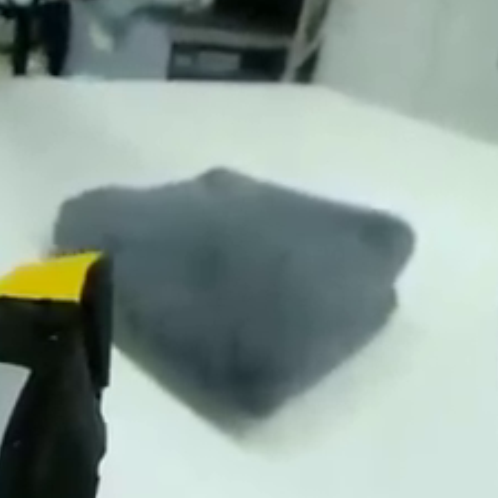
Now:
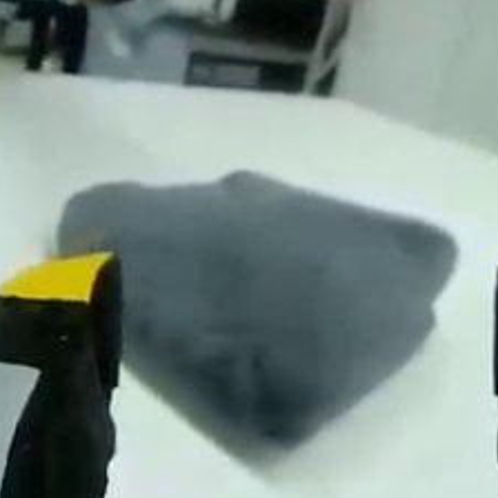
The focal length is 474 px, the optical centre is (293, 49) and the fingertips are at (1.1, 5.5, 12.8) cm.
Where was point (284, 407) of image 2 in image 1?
[255, 381]
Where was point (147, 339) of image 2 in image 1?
[137, 324]
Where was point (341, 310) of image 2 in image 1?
[303, 294]
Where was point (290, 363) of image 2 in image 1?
[258, 342]
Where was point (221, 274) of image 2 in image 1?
[201, 265]
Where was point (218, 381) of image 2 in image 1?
[198, 359]
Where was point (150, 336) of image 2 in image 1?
[139, 322]
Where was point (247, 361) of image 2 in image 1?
[222, 341]
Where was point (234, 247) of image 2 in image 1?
[214, 242]
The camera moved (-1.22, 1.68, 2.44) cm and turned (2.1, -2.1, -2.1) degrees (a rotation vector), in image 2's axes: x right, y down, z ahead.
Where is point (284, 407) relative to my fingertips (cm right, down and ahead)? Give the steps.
In image 1: (255, 381)
Lens distortion: too large to triangulate
Depth ≈ 14.4 cm
Right of the camera ≈ -0.3 cm
Down from the camera ≈ 13.8 cm
Offset = (right, down, depth) − fingertips = (-0.3, 13.8, 14.4) − (1.1, 5.5, 12.8) = (-1.4, 8.3, 1.6) cm
Would closing now pinch that exact spot? no
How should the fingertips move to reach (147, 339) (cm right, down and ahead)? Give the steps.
In image 1: (137, 324)
Lens distortion: too large to triangulate
Depth ≈ 17.7 cm
Right of the camera ≈ -6.6 cm
Down from the camera ≈ 13.0 cm
Offset = (right, down, depth) − fingertips = (-6.6, 13.0, 17.7) − (1.1, 5.5, 12.8) = (-7.7, 7.5, 4.9) cm
Would closing now pinch that exact spot? no
